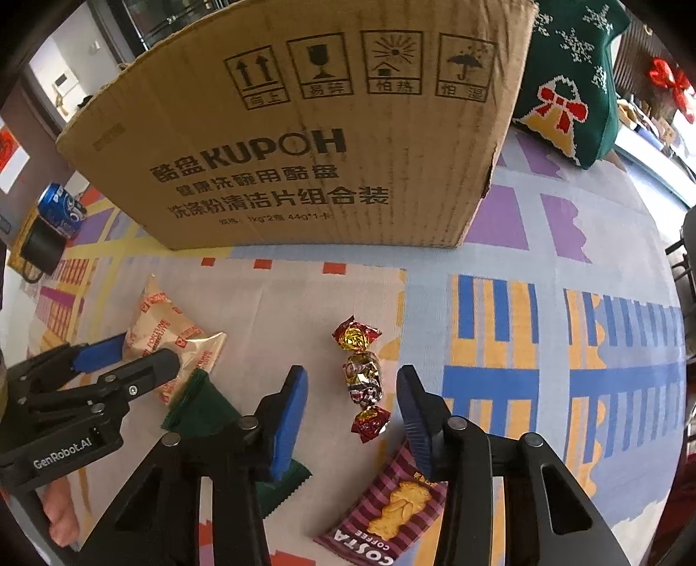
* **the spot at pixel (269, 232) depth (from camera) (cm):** 15.7
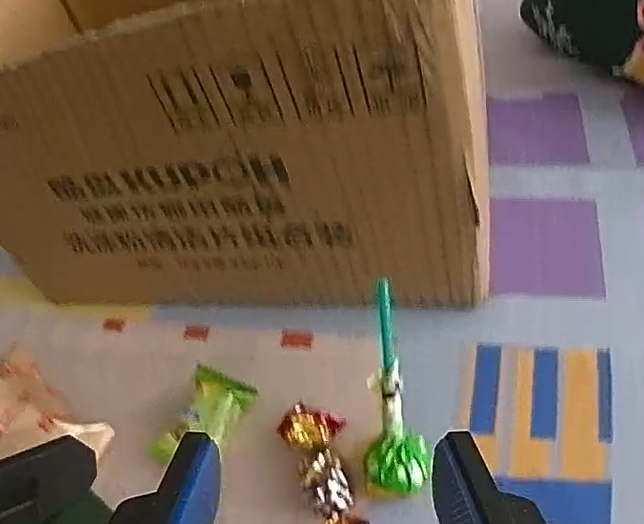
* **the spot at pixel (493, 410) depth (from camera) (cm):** 20.6
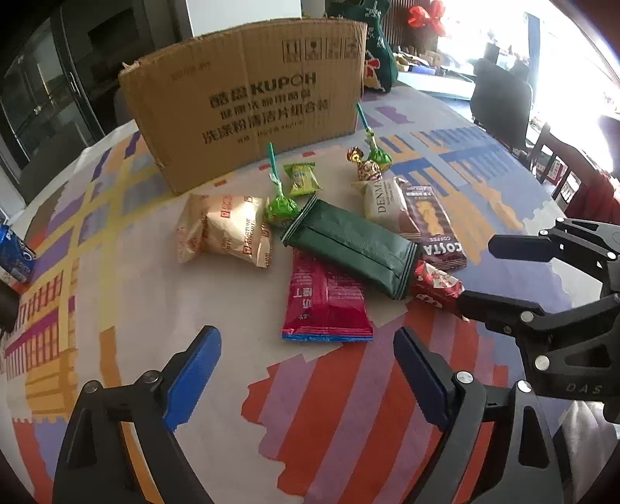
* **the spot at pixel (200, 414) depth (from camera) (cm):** 12.1
